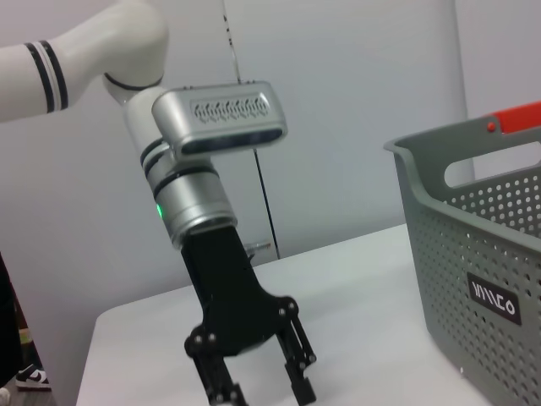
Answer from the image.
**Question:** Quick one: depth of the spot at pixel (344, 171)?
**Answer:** 83.8cm.

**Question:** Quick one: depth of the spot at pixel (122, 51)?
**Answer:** 45.9cm.

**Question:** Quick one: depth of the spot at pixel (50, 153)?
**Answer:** 72.9cm.

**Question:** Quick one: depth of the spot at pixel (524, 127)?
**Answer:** 51.3cm.

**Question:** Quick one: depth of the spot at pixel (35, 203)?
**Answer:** 73.6cm.

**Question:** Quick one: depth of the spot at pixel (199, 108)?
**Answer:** 39.3cm.

